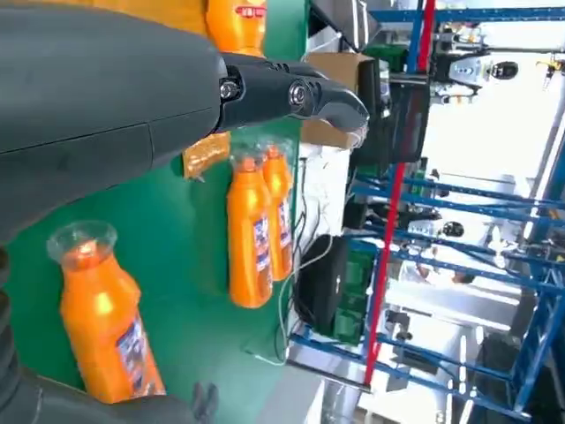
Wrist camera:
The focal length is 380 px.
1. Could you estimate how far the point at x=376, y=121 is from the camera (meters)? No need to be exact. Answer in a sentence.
Along the camera's viewing axis, the point at x=376, y=121 is 0.90 meters out.
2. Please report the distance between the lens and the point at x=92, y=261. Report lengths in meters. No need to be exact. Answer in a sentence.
In camera coordinates, the point at x=92, y=261 has a depth of 0.36 meters.
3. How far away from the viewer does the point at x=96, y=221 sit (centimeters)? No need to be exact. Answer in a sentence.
The point at x=96, y=221 appears at a camera distance of 40 centimeters.
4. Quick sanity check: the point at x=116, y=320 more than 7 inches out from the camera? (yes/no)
Yes
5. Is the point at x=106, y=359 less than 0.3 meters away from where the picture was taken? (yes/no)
No
